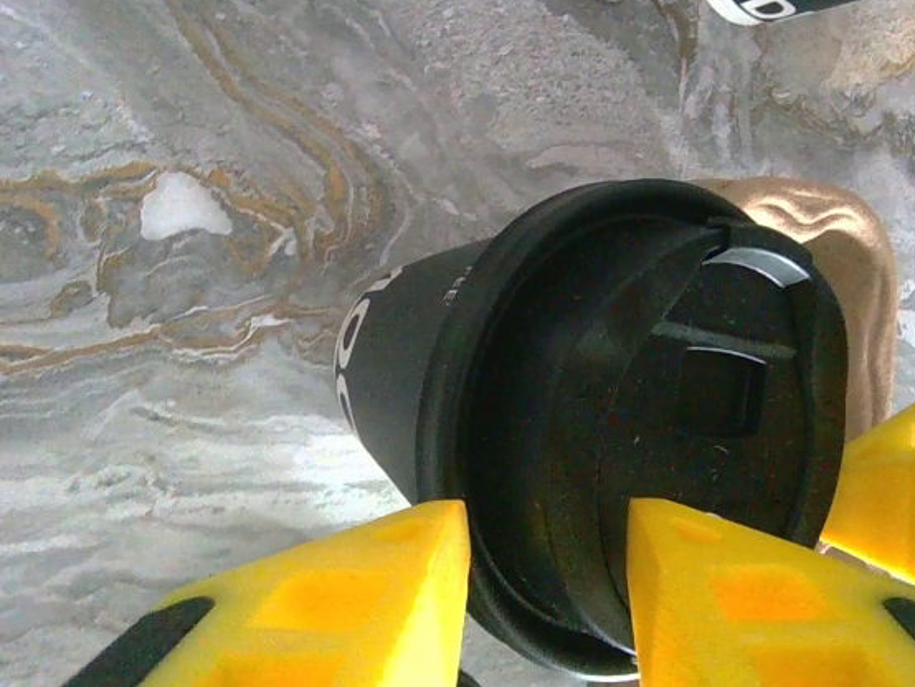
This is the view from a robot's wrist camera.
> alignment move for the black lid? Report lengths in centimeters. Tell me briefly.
1.4 centimetres right and 2.4 centimetres up to line up with the black lid.
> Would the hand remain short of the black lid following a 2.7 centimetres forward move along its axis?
no
